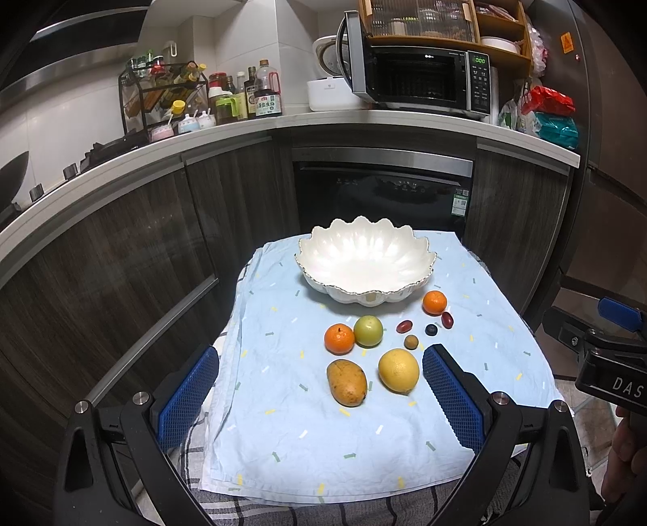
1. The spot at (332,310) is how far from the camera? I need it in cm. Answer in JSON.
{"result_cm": 44.9}
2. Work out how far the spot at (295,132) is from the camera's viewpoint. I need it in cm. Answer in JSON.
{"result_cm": 71.8}
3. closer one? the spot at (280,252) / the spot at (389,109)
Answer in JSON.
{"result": "spot at (280,252)"}
